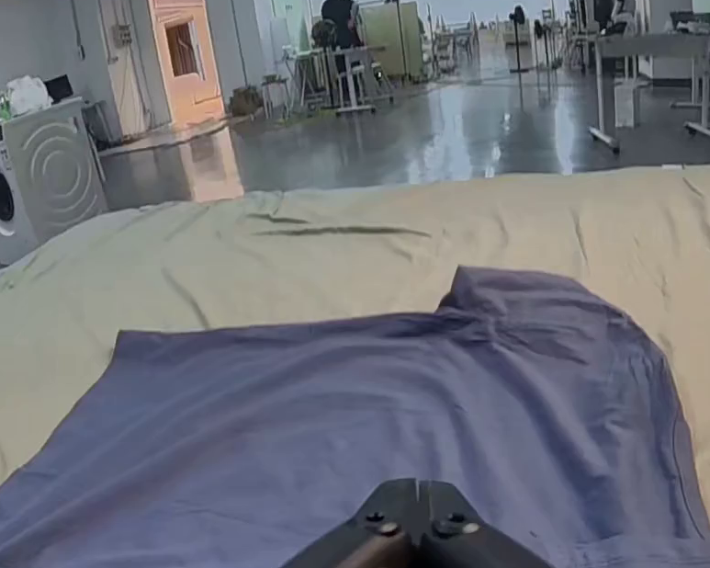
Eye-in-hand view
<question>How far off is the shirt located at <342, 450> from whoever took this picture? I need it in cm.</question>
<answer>45.8</answer>
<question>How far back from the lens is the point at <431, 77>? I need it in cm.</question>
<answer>641.0</answer>
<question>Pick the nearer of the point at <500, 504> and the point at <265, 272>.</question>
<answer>point at <500, 504></answer>
